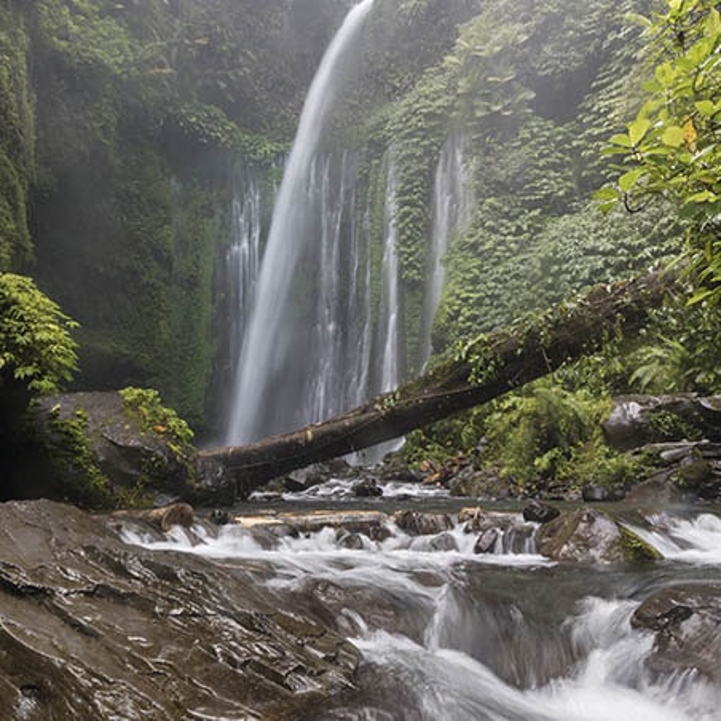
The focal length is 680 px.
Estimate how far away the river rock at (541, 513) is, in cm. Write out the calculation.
Endpoints: (522, 508), (560, 514)
Actual span ≈ 38.1 cm
Span in the image = √((560 - 522)² + (514 - 508)²) = 38 px
Depth = focal length · actual span / span in the image = 680 · 38.1 / 38 = 681.8 cm
